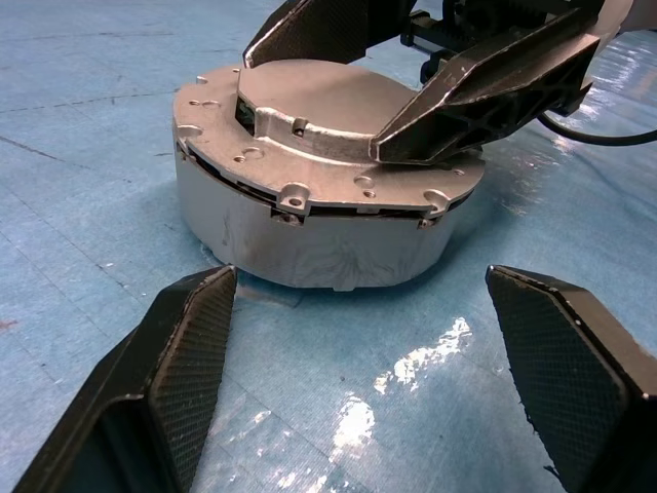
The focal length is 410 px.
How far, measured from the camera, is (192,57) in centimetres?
24.1

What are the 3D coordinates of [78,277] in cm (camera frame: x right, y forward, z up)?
(-6.5, 10.7, -0.7)

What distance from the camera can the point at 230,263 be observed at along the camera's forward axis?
111 millimetres

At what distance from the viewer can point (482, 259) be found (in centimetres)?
14.1

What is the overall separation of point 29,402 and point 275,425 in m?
0.050

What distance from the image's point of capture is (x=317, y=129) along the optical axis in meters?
0.097

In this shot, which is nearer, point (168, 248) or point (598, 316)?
point (598, 316)

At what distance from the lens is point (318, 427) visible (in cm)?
8.8

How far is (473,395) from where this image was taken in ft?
0.329

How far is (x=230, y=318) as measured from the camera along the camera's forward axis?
99mm

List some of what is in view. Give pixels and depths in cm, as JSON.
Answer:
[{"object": "motor housing", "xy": [308, 240], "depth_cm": 9.7}, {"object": "lid", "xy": [325, 128], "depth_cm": 9.7}]

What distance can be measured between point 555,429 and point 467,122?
0.071m

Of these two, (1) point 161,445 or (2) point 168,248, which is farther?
(2) point 168,248

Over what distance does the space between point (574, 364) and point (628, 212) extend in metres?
0.159

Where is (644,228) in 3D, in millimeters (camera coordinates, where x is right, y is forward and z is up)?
(142, 175, 11)

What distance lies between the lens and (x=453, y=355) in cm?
10.8

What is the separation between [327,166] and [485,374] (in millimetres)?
68

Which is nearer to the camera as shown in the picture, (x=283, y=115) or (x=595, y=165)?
(x=283, y=115)
